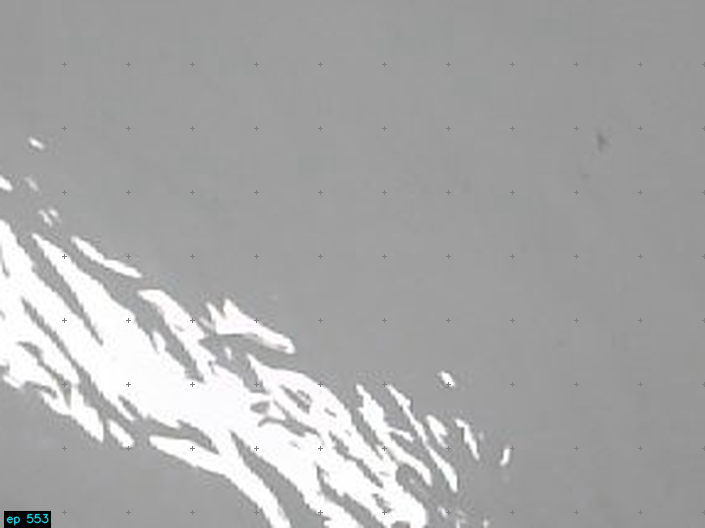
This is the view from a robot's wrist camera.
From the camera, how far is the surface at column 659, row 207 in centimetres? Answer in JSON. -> {"answer_cm": 30.1}
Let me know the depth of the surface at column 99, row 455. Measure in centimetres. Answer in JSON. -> {"answer_cm": 21.0}
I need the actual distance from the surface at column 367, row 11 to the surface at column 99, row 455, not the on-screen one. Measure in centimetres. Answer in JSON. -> {"answer_cm": 11.8}
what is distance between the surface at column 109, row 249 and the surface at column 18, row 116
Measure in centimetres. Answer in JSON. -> {"answer_cm": 2.9}
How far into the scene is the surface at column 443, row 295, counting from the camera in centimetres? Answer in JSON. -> {"answer_cm": 26.0}
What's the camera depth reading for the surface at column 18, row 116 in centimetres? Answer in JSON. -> {"answer_cm": 22.0}
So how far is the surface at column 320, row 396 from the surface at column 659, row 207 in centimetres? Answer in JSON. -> {"answer_cm": 11.0}
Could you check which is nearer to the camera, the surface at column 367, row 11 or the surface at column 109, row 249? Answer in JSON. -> {"answer": "surface at column 109, row 249"}
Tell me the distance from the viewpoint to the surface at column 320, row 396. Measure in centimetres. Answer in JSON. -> {"answer_cm": 23.7}
